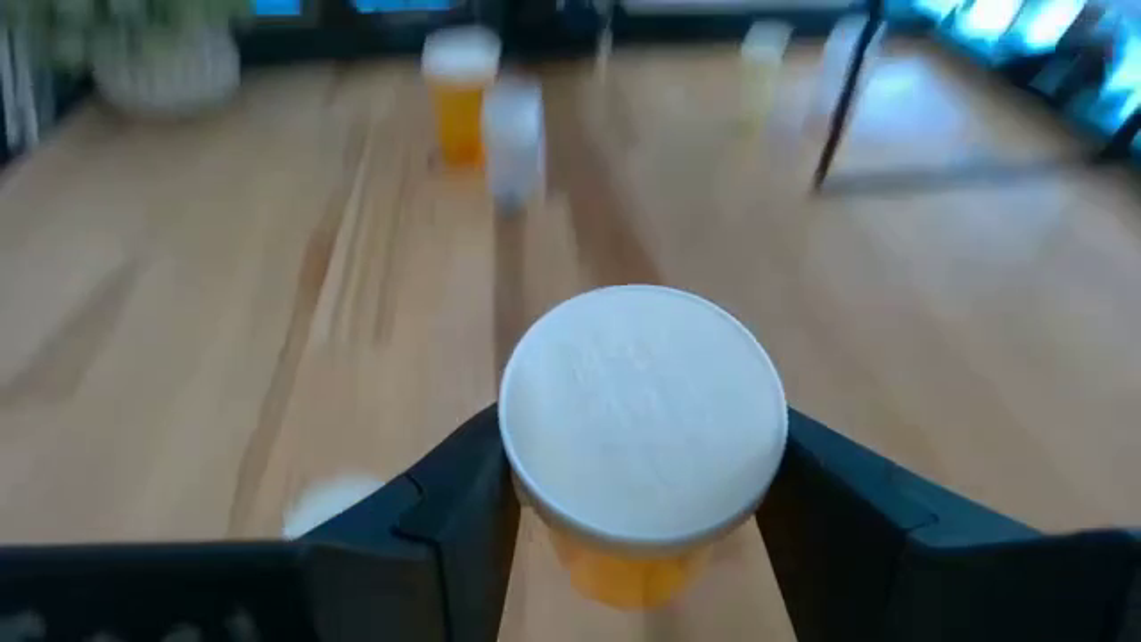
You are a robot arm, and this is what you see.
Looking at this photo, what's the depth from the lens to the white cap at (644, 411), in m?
0.084 m
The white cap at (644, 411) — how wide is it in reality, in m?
0.042 m
